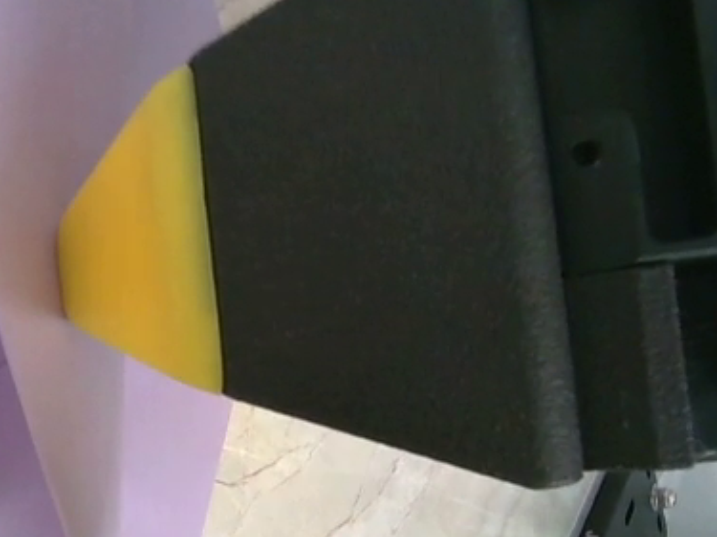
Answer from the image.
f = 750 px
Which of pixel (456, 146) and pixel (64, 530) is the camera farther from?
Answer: pixel (64, 530)
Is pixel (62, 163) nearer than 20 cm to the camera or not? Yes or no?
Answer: Yes.
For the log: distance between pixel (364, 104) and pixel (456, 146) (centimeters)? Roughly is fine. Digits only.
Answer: 1
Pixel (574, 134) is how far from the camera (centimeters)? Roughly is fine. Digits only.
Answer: 8
